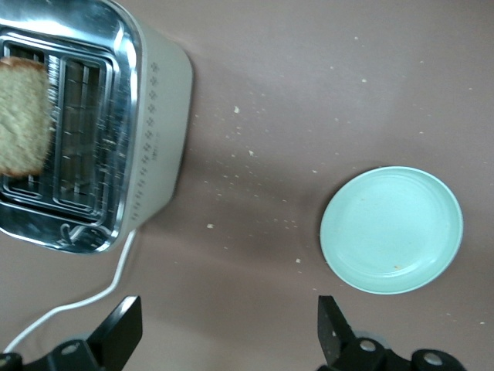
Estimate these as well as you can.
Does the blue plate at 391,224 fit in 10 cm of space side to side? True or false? false
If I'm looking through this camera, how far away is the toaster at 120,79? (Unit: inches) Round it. The camera is 10 in from the toaster at 120,79.
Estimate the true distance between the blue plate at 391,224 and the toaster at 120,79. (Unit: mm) About 404 mm.
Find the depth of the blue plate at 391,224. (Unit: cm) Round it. That's 45 cm.
